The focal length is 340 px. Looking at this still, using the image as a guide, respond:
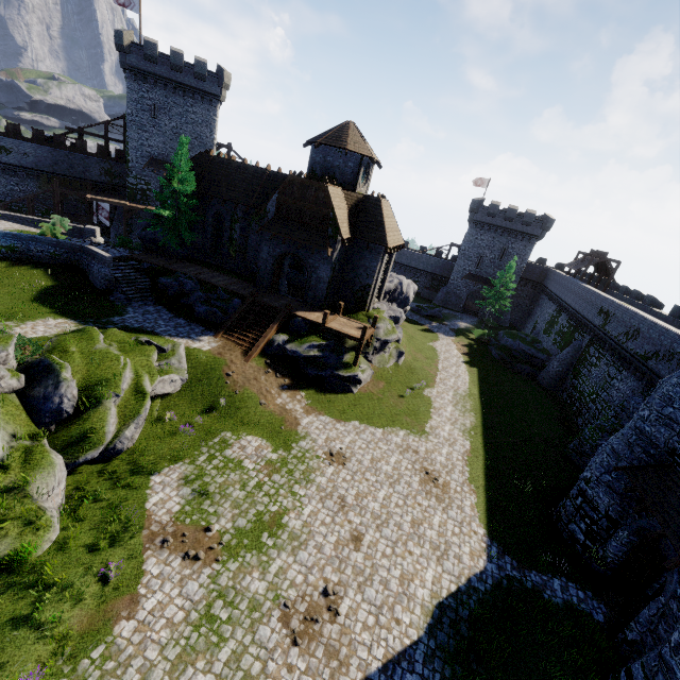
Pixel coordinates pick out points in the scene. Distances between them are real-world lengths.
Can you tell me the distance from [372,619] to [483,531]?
294 inches

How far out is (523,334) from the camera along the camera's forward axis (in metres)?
40.9

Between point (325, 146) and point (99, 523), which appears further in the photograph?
point (325, 146)

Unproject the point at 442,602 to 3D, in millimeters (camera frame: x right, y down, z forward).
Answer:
(3892, 9982, 12906)

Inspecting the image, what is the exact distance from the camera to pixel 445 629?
477 inches

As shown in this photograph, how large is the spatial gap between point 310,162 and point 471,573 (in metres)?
29.0

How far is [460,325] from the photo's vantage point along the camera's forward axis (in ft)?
158

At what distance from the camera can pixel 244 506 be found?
14.4 meters

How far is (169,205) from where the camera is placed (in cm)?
2862

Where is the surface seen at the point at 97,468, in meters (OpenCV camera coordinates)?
(-10.23, 5.39, 14.32)

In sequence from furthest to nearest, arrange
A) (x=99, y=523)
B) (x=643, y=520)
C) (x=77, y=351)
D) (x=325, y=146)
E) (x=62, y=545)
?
(x=325, y=146), (x=77, y=351), (x=643, y=520), (x=99, y=523), (x=62, y=545)

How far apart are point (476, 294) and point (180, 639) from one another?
2506 inches

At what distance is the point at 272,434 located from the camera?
1875 centimetres

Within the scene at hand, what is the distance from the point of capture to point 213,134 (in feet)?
143

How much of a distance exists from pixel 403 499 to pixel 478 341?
31731 millimetres

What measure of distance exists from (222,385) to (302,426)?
5.32 meters

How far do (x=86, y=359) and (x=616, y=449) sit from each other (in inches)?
1024

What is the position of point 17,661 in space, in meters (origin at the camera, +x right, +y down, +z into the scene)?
(-8.13, 8.10, 8.57)

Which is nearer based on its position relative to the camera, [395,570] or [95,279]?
[395,570]

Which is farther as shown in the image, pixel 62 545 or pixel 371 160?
pixel 371 160

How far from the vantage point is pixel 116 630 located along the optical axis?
9781mm

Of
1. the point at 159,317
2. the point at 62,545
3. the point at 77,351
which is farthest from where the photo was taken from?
the point at 159,317

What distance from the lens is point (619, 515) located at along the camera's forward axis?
15656 mm
